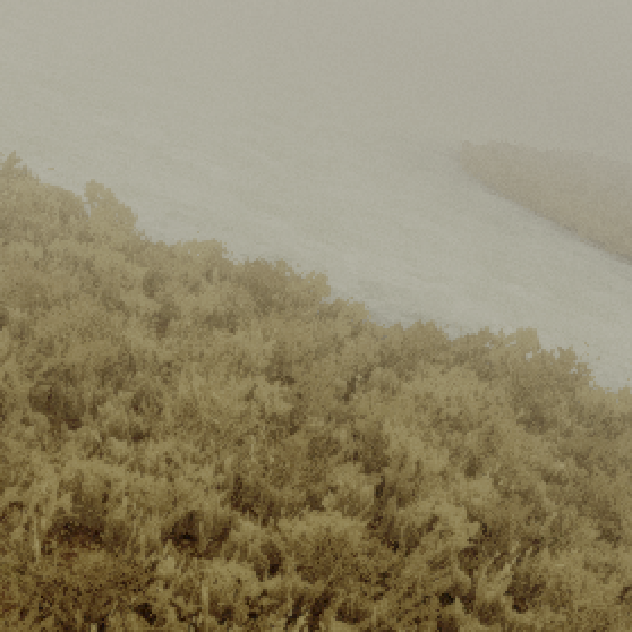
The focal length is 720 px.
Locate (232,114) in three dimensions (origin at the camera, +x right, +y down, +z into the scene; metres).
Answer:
(-2.45, -5.80, 23.22)

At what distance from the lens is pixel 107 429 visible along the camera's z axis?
5.63 m

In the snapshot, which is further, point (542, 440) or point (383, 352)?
point (383, 352)

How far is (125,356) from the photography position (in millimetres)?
6592

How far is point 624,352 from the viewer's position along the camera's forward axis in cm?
1287

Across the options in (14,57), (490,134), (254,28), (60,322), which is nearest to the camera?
(60,322)

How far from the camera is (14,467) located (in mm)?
4806

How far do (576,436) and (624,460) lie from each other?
2.43 feet

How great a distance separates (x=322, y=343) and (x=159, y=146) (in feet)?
33.9

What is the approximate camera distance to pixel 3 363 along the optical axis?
5.58 m

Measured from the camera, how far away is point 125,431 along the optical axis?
563cm

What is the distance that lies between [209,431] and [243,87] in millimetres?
25729

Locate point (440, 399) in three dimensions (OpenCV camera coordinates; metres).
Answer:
(1.23, 0.85, 7.03)

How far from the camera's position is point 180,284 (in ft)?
26.6

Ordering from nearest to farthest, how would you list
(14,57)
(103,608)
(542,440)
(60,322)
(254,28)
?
1. (103,608)
2. (60,322)
3. (542,440)
4. (14,57)
5. (254,28)

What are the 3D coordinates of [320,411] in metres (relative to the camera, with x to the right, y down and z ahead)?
(0.05, 0.88, 6.41)

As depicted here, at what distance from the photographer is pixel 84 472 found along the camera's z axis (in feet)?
15.2

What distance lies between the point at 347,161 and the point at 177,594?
18315 millimetres

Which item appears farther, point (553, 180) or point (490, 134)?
point (490, 134)

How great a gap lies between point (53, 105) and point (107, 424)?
13906 millimetres

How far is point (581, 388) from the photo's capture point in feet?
29.5

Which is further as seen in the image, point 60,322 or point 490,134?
point 490,134
